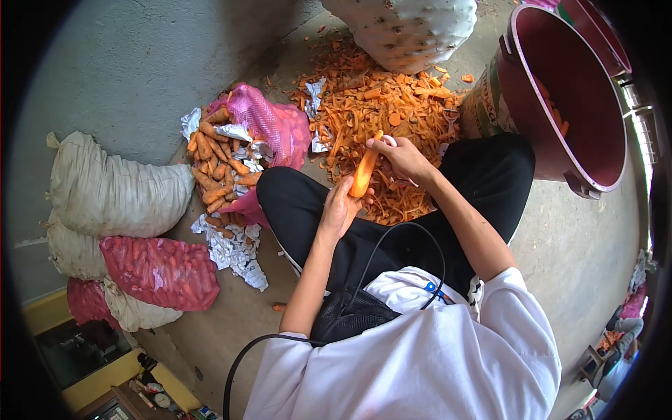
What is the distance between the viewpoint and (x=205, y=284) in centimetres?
86.8

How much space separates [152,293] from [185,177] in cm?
60.2

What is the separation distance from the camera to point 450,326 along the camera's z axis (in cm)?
22.7

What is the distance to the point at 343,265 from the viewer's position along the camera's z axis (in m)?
0.419

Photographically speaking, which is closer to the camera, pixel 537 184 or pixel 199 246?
pixel 537 184

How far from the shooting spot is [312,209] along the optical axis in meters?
0.432

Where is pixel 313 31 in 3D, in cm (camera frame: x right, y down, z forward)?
(-11.3, -84.8, 75.0)

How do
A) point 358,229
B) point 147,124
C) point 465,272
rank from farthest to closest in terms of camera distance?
point 147,124
point 358,229
point 465,272

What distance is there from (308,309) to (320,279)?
0.200 feet

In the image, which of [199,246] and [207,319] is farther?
[207,319]

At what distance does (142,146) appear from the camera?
0.766m

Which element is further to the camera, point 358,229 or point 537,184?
point 537,184

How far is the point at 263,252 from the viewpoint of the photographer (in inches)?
36.46

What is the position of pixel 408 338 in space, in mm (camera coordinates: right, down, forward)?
(95, 170, 240)

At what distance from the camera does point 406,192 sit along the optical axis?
0.689 meters

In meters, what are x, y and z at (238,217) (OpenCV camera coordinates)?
(-0.449, 0.030, 0.907)

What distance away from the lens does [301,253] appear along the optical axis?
0.428 m

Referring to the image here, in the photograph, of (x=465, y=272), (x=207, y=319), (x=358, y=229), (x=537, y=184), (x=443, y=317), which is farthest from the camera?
(x=207, y=319)

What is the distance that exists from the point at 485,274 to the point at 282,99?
94.1 centimetres

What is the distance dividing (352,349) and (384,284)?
0.139m

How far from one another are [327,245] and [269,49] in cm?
101.1

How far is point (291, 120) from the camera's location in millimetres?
648

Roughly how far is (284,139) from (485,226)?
55.4 centimetres
